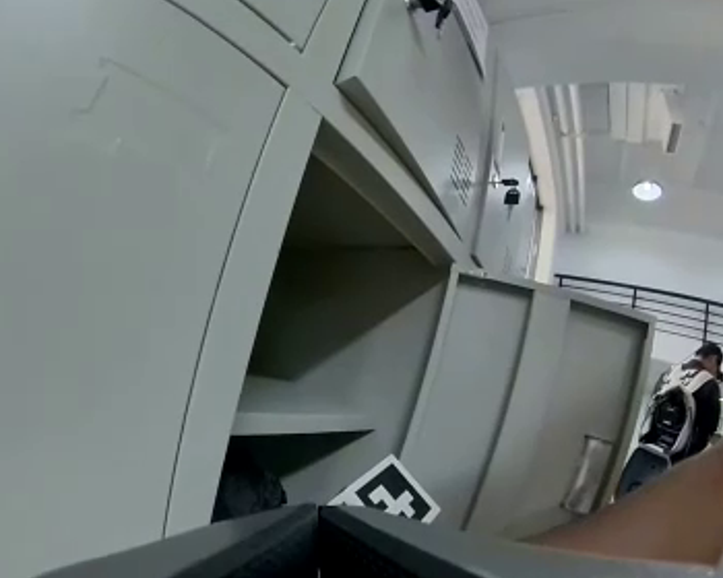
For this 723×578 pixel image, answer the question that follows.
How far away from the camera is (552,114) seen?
12.999 ft

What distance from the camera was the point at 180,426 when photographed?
0.411ft

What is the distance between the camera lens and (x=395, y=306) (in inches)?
16.74

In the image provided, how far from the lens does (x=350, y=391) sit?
42.1 cm

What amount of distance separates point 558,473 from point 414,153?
367mm

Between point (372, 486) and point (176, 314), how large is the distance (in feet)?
0.62

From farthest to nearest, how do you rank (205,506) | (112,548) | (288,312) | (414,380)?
(288,312)
(414,380)
(205,506)
(112,548)

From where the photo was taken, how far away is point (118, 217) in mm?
103

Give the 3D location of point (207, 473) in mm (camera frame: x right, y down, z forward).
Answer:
(-83, 100, 137)

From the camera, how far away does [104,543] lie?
8.6 centimetres

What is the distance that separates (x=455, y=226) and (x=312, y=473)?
0.39 metres

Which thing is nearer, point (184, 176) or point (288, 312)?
point (184, 176)

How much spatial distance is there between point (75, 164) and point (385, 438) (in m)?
0.40

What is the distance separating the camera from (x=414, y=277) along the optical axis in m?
0.42

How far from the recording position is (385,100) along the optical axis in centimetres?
22.4

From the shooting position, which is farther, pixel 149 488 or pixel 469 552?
pixel 149 488

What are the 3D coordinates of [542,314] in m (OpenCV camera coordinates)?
(0.206, 0.023, 0.341)

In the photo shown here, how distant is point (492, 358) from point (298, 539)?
1.046 ft

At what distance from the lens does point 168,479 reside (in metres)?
0.12

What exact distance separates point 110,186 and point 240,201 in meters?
0.06

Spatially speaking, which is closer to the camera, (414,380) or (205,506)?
(205,506)

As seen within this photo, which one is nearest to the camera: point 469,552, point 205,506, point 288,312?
point 469,552

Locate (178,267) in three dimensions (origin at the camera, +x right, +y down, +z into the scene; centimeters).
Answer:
(-8.0, -1.2, 12.5)
